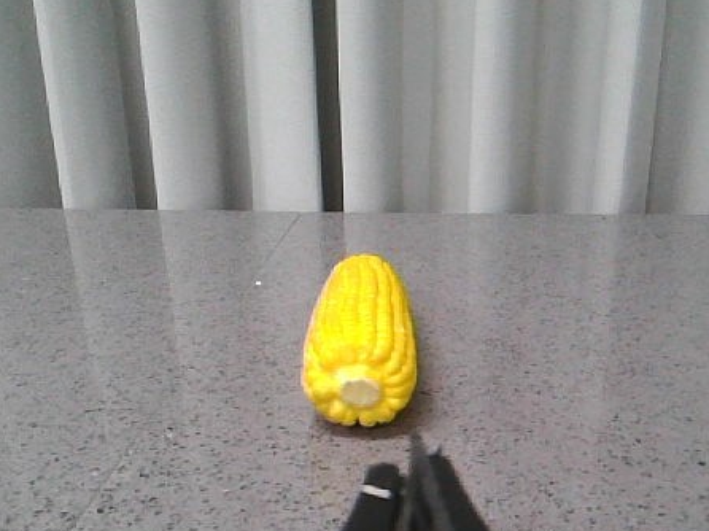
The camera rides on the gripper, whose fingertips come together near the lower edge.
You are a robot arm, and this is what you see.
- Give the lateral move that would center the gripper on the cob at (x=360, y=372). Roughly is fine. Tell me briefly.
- Looks like 2 cm left.
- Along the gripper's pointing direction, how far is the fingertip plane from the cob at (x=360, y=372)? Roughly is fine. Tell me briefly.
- Close to 20 cm.
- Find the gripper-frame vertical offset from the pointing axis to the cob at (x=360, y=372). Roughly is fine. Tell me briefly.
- Move the gripper 7 cm down.
